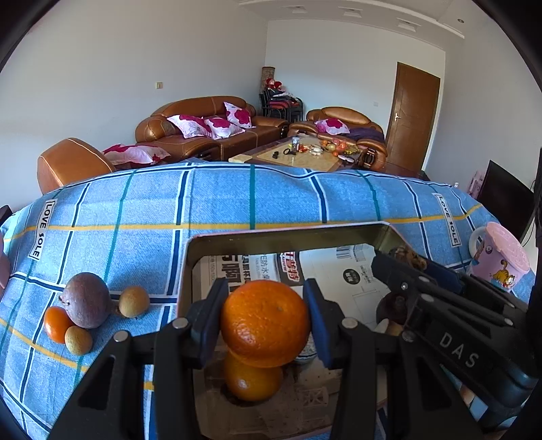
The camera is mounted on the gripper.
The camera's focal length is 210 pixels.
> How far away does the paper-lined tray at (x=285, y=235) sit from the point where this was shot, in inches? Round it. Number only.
7
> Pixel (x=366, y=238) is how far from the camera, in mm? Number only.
206
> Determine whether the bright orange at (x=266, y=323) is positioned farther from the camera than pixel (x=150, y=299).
nope
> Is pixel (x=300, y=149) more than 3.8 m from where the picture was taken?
nope
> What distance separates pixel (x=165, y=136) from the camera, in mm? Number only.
1808
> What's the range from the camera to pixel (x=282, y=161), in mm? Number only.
1364
